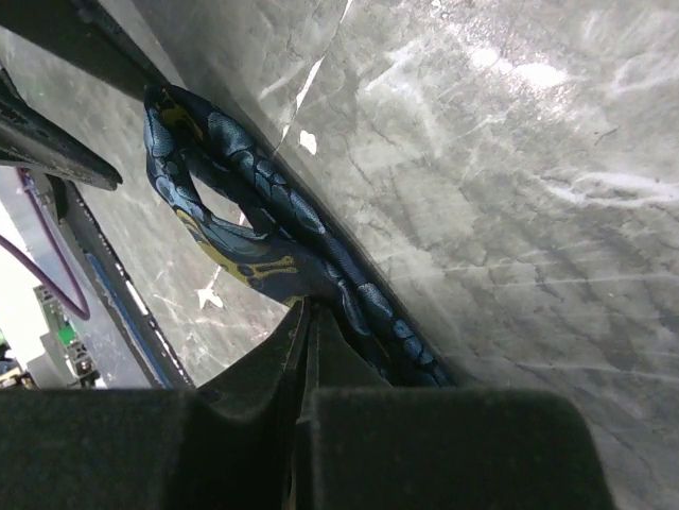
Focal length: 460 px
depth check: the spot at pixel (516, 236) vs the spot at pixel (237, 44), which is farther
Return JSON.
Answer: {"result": "spot at pixel (237, 44)"}
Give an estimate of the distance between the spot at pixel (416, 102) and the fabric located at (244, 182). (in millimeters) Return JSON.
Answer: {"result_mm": 68}
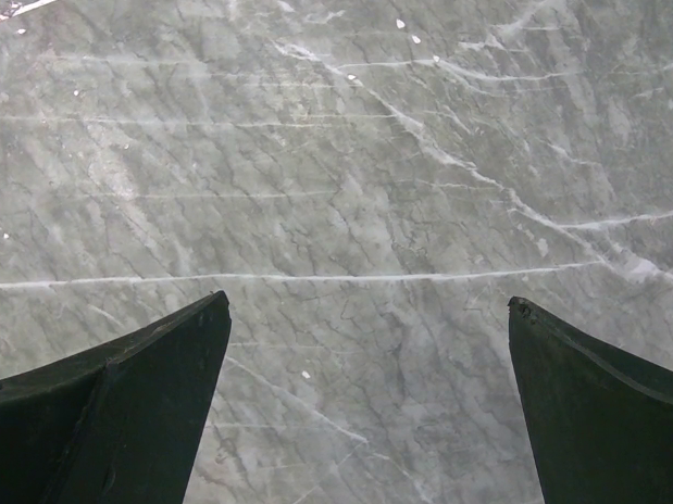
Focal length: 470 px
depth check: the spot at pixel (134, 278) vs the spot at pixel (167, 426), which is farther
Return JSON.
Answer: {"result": "spot at pixel (134, 278)"}
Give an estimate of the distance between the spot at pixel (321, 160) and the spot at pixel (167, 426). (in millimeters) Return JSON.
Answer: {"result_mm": 152}
